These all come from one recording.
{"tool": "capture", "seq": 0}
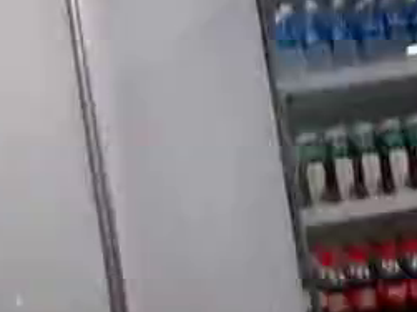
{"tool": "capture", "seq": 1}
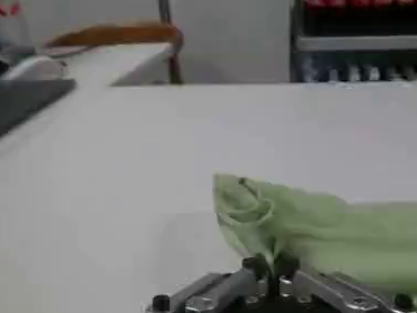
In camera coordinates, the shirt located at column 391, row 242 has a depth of 0.8 ft.
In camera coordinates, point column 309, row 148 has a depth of 1.2 ft.
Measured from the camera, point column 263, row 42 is 5.9 ft away.
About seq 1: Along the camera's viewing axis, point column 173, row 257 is 0.8 ft out.
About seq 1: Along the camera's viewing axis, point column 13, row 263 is 0.9 ft out.
